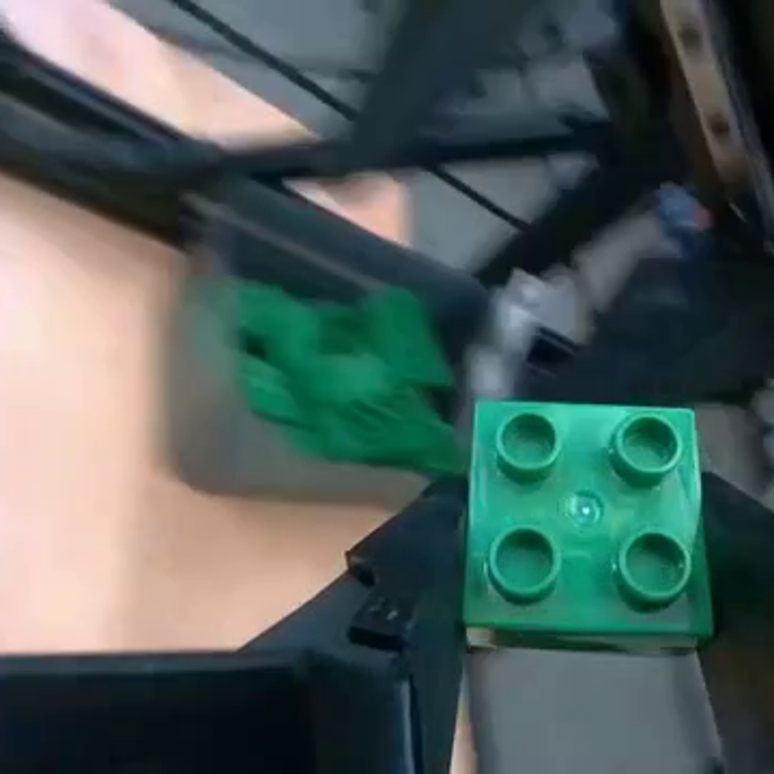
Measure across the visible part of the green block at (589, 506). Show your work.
True span ≈ 3.2 cm
Endpoints: (586, 645), (592, 406)
Span in pixels = √((592 − 586)² + (645 − 406)²) = 239 px
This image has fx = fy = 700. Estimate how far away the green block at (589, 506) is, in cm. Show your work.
Depth = focal length × true span / span in pixels = 700 × 3.2 / 239 = 9.4 cm
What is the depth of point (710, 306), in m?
0.15
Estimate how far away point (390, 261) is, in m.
0.45
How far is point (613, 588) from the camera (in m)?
0.09
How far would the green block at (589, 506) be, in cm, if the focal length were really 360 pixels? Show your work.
Depth = focal length × true span / span in pixels = 360 × 3.2 / 239 = 4.8 cm
